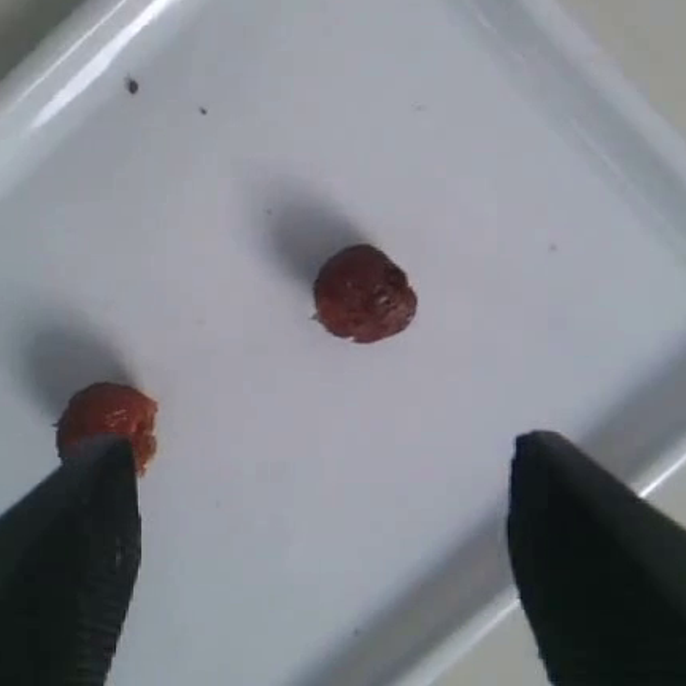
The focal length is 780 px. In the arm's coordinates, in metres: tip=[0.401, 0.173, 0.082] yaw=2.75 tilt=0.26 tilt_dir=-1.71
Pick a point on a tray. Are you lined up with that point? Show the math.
Tray: at (348, 83)
Going straight down, the gripper lands at: (339, 356)
Offset right in the image ≈ 0.000 m
Offset up in the image ≈ 0.076 m
Image right, in the arm's axes = (cos(yaw), sin(yaw)) = (cos(2.75), sin(2.75)) = (-0.924, 0.382)
Image up, in the arm's axes = (-sin(yaw), cos(yaw)) = (-0.382, -0.924)
Move = offset right × image right + offset up × image up = 0.000 × (-0.924, 0.382) + 0.076 × (-0.382, -0.924) = (-0.029, -0.070) m
Target = tip + move = (0.401, 0.173) + (-0.029, -0.070) = (0.372, 0.103) m
Distance to move = √((-0.029)² + (-0.070)²) = 0.076 m
Lined up (within 0.02 m)? 0.076 ≥ 0.02, so no
